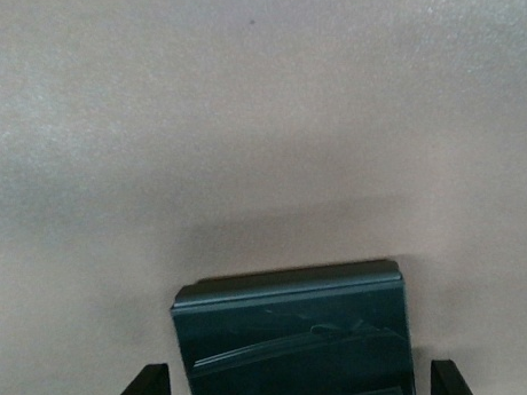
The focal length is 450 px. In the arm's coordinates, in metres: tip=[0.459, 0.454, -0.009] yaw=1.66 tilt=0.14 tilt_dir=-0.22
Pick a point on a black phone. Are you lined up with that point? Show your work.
Black phone: pixel (298, 379)
Going straight down, the gripper lands at: (301, 370)
Gap right in the picture ≈ 0.002 m
Gap up in the picture ≈ 0.014 m, ignoring height (the point only appears below the landing spot because of the viewpoint)
Picture right, in the arm's axes = (cos(yaw), sin(yaw)) = (cos(1.66), sin(1.66)) = (-0.089, 0.996)
Picture up, in the arm's axes = (-sin(yaw), cos(yaw)) = (-0.996, -0.089)
Move = gap right · picture right + gap up · picture up = 0.002 · (-0.089, 0.996) + 0.014 · (-0.996, -0.089) = (-0.014, 0.001) m
Target = tip + move = (0.459, 0.454) + (-0.014, 0.001) = (0.445, 0.455) m
Length of the move = √((-0.014)² + 0.001²) = 0.014 m
Lined up (within 0.02 m)? 0.014 < 0.02, so yes
